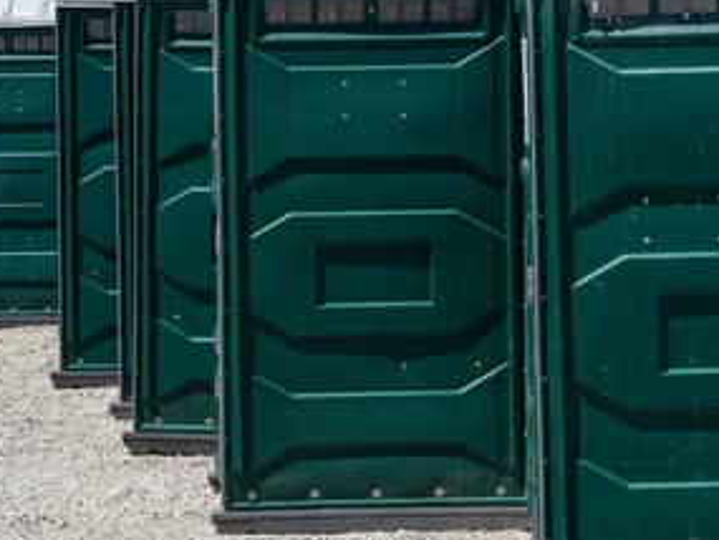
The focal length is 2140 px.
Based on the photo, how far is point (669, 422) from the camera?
528 cm

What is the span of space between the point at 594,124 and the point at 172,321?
3422mm

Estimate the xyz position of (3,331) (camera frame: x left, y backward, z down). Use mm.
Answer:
(2116, -12693, 370)

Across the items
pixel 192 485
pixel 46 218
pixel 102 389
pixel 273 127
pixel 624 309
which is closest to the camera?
pixel 624 309

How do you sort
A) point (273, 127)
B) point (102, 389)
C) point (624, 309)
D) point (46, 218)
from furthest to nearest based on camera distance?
point (46, 218), point (102, 389), point (273, 127), point (624, 309)

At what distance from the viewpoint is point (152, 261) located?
27.1 ft

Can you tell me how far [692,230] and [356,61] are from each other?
1632mm

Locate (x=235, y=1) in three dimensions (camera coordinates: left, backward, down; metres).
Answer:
(0.38, -6.50, -0.82)

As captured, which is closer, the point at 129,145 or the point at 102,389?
the point at 129,145

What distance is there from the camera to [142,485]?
7836mm

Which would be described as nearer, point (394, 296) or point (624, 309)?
point (624, 309)

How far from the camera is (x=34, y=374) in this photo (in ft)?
36.0

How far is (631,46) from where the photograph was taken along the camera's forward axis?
5172 millimetres

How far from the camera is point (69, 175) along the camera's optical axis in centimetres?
1039

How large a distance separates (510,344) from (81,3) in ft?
14.1

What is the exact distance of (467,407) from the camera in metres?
6.84

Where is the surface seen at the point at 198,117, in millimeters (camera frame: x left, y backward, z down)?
(611, -8103, -578)

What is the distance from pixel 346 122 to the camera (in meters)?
6.54

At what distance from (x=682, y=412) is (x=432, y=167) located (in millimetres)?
1599

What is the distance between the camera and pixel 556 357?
5254 mm

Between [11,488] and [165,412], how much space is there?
30.9 inches

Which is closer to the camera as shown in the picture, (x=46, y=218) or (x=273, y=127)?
(x=273, y=127)

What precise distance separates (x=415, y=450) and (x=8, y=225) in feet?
20.7
